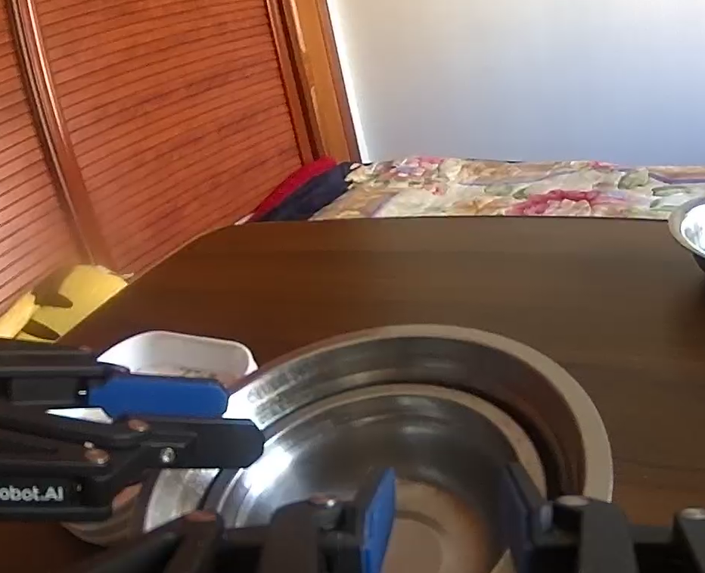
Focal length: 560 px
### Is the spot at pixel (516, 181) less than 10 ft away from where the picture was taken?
Yes

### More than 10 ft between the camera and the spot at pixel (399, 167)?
No

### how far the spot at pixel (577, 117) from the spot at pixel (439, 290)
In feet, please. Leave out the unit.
6.1

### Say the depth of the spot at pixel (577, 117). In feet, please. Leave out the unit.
6.4

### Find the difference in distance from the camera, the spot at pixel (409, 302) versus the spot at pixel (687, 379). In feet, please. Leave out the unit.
0.5

